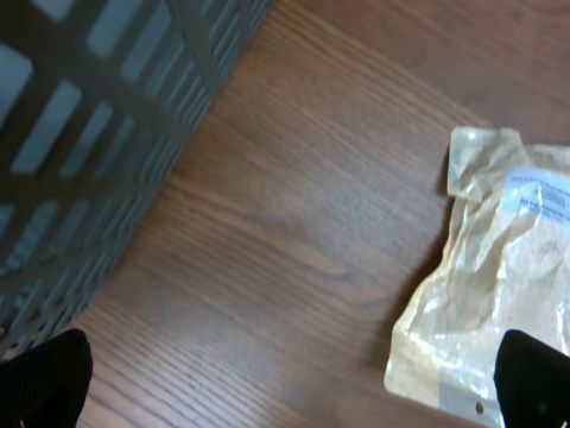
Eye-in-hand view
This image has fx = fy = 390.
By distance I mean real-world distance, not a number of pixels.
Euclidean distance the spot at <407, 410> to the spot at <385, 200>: 17.6 cm.
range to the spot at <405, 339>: 29.2 cm.
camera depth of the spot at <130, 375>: 31.7 cm.
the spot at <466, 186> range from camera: 29.3 cm.
